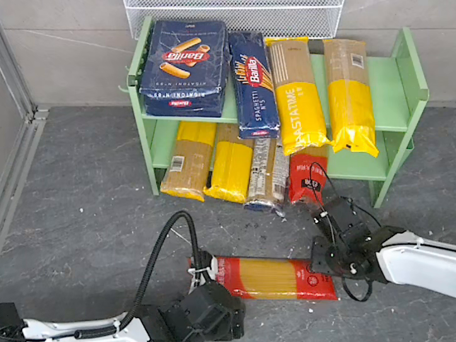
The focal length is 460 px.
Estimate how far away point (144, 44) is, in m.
0.842
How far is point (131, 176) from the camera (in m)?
1.093
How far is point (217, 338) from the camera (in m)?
0.686
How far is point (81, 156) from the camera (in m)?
1.133
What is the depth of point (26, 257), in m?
0.960
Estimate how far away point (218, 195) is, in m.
0.886
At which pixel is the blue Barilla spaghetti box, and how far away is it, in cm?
(256, 93), 81.8 cm
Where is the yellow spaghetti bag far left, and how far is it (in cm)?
(186, 175), 90.2 cm
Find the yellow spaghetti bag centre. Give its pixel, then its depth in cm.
(351, 106), 80.5 cm
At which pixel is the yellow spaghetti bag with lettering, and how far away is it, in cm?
(303, 122), 77.8 cm
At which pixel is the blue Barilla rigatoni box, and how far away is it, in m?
(185, 70), 0.826 m
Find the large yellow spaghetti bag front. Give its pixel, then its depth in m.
(231, 161), 0.920 m
